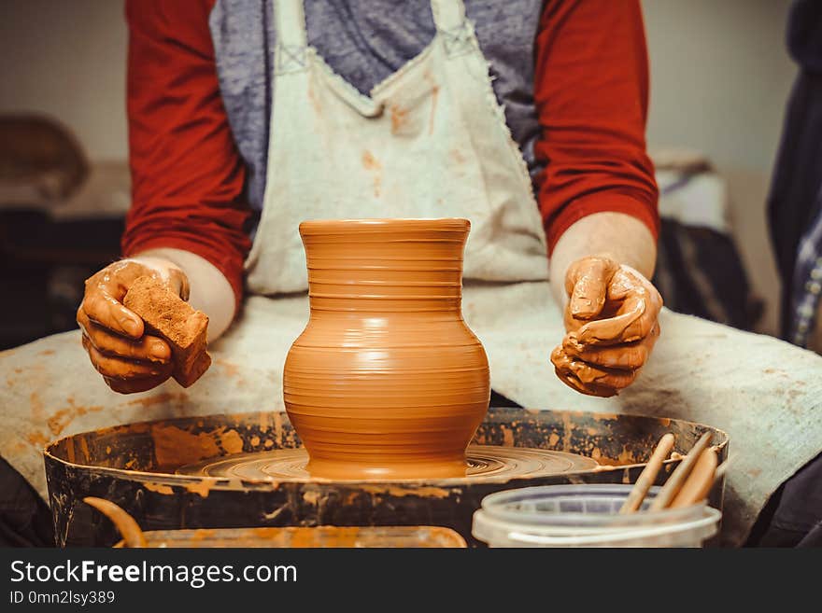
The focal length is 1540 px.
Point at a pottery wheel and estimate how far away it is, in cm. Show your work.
Position in the image: (475, 464)
Opposite edges: (177, 471), (595, 460)
Span in the image = √((595 − 177)² + (471 − 460)²) = 418 px
Real span ≈ 37.4 cm
Distance = focal length × real span / span in the image = 1540 × 37.4 / 418 = 137.8 cm
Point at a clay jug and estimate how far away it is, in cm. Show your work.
Position in the image: (386, 352)
Opposite edges: (384, 219), (388, 477)
Span in the image = √((388 − 384)² + (477 − 219)²) = 258 px
Real span ≈ 21.7 cm
Distance = focal length × real span / span in the image = 1540 × 21.7 / 258 = 129.5 cm
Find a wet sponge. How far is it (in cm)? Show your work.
Position in the image: (172, 326)
Opposite edges: (138, 278), (204, 371)
Span in the image = √((204 − 138)² + (371 − 278)²) = 114 px
Real span ≈ 9.5 cm
Distance = focal length × real span / span in the image = 1540 × 9.5 / 114 = 128.3 cm
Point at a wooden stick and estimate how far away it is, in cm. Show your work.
Position in the image: (647, 475)
Opposite edges: (626, 512), (672, 434)
Span in the image = √((672 − 626)² + (512 − 434)²) = 91 px
Real span ≈ 6.7 cm
Distance = focal length × real span / span in the image = 1540 × 6.7 / 91 = 113.4 cm
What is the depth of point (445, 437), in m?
1.302
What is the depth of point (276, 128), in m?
1.691
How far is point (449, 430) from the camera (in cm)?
130.1
